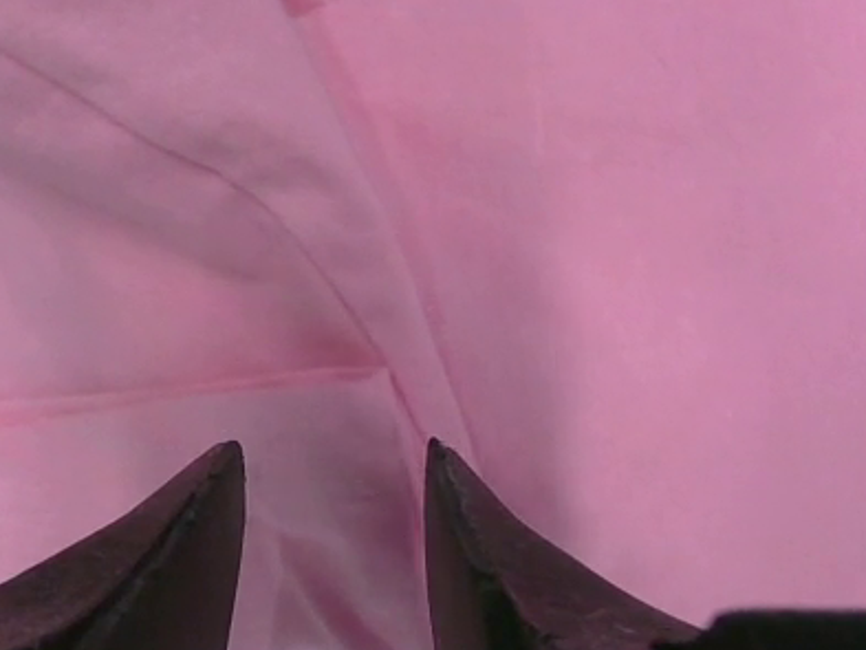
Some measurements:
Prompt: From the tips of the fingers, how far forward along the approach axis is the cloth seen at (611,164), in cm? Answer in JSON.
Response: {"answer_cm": 5.5}

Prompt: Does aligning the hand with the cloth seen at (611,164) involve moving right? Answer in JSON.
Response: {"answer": true}

